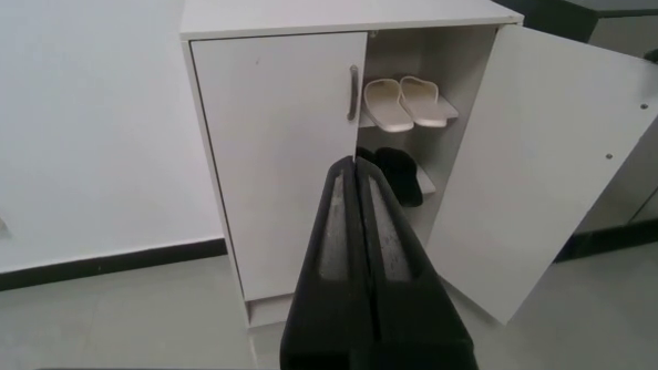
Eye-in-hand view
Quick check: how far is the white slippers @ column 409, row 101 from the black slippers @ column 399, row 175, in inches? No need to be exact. 8 in
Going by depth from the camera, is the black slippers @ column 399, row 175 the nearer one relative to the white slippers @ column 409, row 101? No
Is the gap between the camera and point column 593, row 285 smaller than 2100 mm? Yes
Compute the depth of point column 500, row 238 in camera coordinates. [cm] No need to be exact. 67 cm, roughly.
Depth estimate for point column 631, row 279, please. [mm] 1030 mm from the camera.
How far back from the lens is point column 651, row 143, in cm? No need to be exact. It's about 78 cm away.
